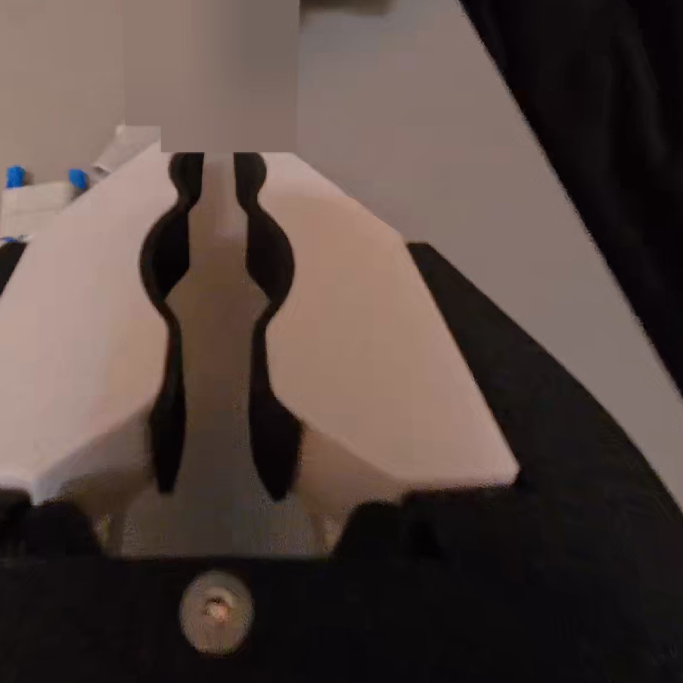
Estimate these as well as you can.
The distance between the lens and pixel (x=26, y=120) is 7 inches.
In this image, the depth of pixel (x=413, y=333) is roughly 3 inches.
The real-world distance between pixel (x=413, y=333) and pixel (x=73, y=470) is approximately 2 inches.
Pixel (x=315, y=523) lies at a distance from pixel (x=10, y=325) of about 5 inches.
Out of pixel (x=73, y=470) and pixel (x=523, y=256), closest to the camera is pixel (x=73, y=470).
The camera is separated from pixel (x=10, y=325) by 3 inches.
